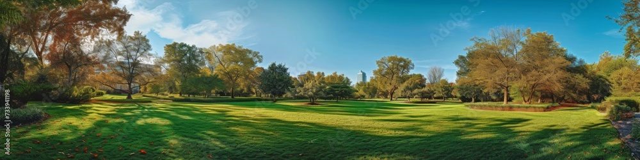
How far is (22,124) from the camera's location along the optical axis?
9.88 metres

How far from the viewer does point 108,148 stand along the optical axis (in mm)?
7383

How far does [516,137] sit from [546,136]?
1.17 metres

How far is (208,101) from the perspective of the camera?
115 feet

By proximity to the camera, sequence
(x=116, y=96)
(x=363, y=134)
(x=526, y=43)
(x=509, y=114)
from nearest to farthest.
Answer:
(x=363, y=134)
(x=509, y=114)
(x=526, y=43)
(x=116, y=96)

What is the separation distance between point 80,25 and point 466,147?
102 ft

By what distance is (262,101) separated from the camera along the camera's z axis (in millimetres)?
42031

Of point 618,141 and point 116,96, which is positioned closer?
point 618,141

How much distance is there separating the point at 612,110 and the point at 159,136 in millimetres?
20517

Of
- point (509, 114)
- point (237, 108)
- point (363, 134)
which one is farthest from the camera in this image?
point (237, 108)

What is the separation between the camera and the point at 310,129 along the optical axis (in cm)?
1114

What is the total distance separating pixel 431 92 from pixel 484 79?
18.5 m

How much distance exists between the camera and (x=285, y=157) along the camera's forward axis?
722cm

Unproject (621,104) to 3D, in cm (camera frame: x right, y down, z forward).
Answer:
(2094, 167, 1881)

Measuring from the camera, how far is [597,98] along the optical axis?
40344mm

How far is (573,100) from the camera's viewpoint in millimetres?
38844

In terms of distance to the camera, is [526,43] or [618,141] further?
[526,43]

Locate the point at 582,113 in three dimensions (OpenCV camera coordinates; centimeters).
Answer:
(1695, 217, 1750)

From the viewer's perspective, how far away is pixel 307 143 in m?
8.60

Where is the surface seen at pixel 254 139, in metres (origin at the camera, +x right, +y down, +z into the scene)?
(-2.19, 1.97, 9.02)

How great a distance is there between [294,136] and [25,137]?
7.91 m

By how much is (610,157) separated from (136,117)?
57.3 feet

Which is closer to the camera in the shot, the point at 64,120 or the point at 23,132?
the point at 23,132
